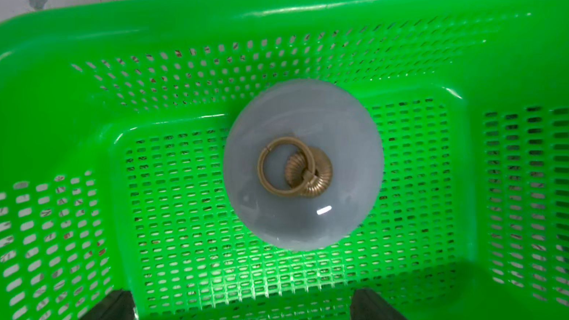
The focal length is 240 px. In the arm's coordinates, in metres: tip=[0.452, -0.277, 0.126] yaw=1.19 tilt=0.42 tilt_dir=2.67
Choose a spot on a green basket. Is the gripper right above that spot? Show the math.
Green basket: pixel (82, 111)
Where the gripper would land: (243, 220)
Offset right in the picture ≈ -0.102 m
Offset up in the picture ≈ 0.080 m
Picture right, in the arm's axes = (cos(yaw), sin(yaw)) = (cos(1.19), sin(1.19)) = (0.372, 0.928)
Picture up, in the arm's axes = (-sin(yaw), cos(yaw)) = (-0.928, 0.372)
Move = offset right · picture right + offset up · picture up = -0.102 · (0.372, 0.928) + 0.080 · (-0.928, 0.372) = (-0.112, -0.065) m
Target = tip + move = (0.452, -0.277) + (-0.112, -0.065) = (0.340, -0.342) m
Distance to move = √((-0.112)² + (-0.065)²) = 0.129 m
Lined up (within 0.02 m)? 0.129 ≥ 0.02, so no
